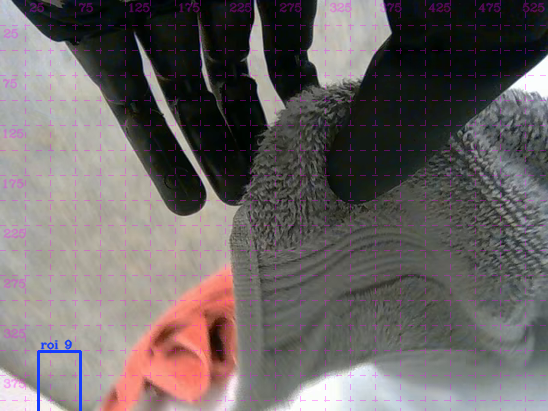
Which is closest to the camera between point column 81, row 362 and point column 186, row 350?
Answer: point column 186, row 350
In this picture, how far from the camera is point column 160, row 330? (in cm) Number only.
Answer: 43.9
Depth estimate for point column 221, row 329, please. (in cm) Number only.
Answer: 45.6
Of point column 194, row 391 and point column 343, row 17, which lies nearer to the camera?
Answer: point column 194, row 391
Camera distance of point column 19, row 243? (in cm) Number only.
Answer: 59.6
